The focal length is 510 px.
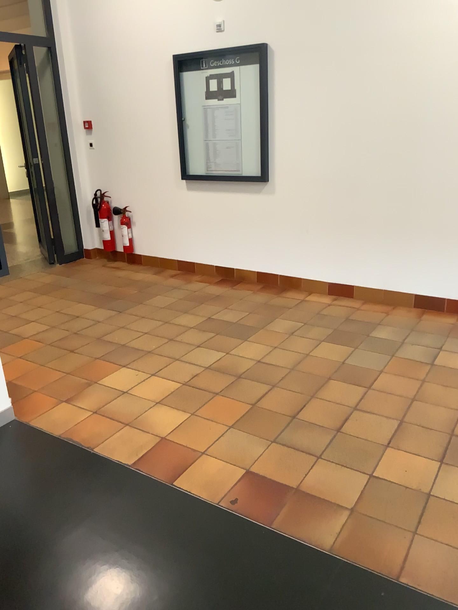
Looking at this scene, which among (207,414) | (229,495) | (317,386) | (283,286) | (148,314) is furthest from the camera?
(283,286)

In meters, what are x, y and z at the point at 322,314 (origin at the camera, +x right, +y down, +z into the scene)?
(0.76, 0.13, 4.13)

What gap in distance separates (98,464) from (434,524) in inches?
58.2

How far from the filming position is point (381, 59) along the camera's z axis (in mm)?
3799

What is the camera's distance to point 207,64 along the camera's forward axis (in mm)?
4582

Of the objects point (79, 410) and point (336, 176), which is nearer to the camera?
point (79, 410)

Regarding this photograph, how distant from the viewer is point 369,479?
223cm

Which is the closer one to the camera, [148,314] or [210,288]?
[148,314]

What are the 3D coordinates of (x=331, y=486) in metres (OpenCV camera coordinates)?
(0.45, 0.81, 2.19)

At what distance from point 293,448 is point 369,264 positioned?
2330 mm

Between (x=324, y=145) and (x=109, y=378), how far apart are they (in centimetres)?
258

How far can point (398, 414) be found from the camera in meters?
2.71

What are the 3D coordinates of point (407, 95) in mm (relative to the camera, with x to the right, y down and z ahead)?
(1335, -1508, 3766)

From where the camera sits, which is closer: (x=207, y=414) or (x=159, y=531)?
(x=159, y=531)

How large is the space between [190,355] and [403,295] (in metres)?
2.00

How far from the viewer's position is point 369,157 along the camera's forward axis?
4.06 m

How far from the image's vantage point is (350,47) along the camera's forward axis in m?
3.89

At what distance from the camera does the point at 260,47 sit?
428cm

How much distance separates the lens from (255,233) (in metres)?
4.87

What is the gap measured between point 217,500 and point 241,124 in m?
3.45

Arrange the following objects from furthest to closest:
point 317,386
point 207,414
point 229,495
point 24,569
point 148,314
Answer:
point 148,314, point 317,386, point 207,414, point 229,495, point 24,569

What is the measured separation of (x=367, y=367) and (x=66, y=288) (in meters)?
3.01

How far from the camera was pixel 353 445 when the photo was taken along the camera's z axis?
2.46m
